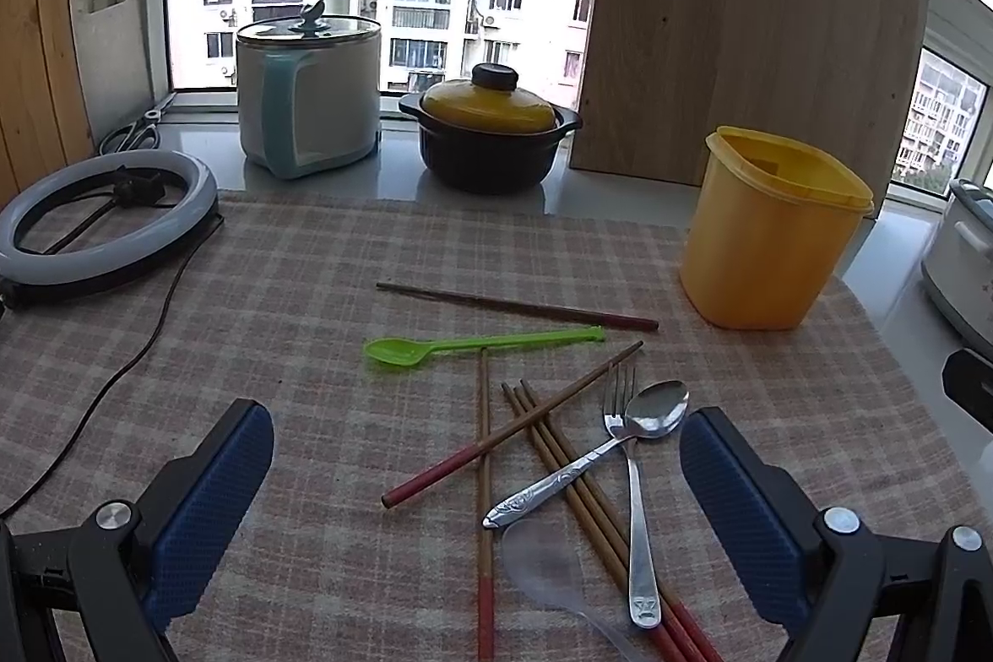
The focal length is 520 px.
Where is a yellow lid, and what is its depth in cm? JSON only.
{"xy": [489, 102], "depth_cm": 51.2}
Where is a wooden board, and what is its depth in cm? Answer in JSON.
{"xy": [737, 10], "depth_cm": 53.3}
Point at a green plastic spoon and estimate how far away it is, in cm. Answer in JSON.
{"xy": [390, 349], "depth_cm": 34.1}
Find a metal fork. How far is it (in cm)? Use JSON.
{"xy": [643, 601], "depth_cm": 20.7}
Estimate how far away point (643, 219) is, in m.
0.548
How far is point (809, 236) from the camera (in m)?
0.336
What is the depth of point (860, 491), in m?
0.264
